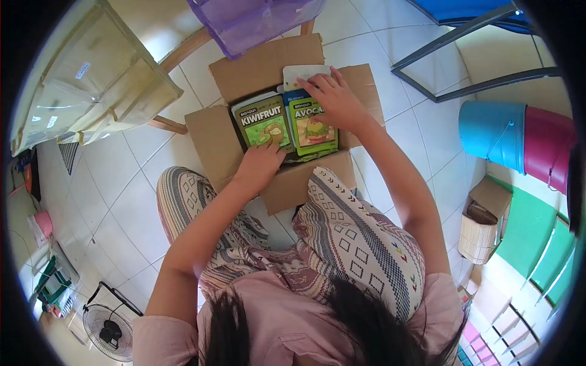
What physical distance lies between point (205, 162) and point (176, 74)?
0.35m

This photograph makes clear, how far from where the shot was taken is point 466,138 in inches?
23.57

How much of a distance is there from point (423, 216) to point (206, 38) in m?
0.47

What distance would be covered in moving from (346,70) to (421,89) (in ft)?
1.32

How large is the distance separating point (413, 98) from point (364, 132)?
0.40 meters

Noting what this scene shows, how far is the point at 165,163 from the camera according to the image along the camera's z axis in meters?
0.49

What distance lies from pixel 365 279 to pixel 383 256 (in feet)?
0.11

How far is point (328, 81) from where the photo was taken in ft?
1.08

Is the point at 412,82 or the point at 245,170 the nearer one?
the point at 245,170

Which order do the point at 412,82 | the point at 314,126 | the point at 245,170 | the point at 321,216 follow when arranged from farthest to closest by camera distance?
1. the point at 412,82
2. the point at 314,126
3. the point at 321,216
4. the point at 245,170

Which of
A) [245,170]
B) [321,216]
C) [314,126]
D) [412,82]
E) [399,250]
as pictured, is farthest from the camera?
[412,82]

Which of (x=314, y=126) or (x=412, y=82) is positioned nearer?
(x=314, y=126)

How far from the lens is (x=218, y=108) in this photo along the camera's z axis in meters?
0.36

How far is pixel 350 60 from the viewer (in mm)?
456

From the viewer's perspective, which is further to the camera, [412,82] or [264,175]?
[412,82]

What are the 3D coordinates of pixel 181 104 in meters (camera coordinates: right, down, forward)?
(-0.329, -0.249, 0.433)

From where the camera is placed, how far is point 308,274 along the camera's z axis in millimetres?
262

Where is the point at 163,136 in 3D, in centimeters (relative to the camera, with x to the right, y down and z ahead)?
(-40.7, -16.6, 46.3)

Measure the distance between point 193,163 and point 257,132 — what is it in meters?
0.23

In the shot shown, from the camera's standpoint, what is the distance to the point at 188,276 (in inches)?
10.43

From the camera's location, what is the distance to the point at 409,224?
0.939 ft

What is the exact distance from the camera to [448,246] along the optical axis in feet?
2.62

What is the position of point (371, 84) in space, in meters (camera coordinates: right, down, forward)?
(0.175, -0.238, 0.353)
